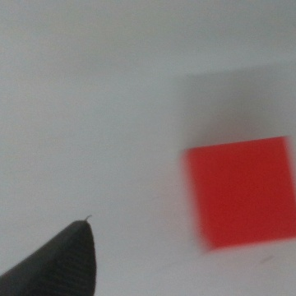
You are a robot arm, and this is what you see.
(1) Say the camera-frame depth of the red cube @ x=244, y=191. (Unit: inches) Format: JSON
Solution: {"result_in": 7}
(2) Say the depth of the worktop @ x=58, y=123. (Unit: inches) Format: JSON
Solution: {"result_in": 9}
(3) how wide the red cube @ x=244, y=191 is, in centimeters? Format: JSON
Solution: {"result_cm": 5}
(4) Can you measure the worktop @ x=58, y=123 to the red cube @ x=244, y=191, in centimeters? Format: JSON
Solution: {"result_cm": 12}
